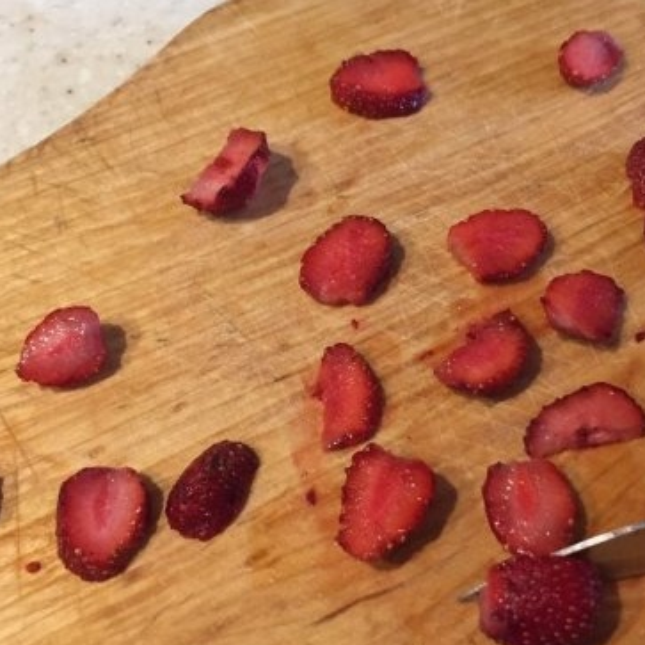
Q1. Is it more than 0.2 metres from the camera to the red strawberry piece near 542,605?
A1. Yep

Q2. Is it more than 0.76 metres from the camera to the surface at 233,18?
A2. Nope

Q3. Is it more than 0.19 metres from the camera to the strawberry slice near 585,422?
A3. Yep

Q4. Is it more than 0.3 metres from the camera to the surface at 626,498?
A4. Yep

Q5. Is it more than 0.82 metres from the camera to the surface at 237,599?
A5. Nope

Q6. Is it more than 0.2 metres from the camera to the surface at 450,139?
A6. Yep

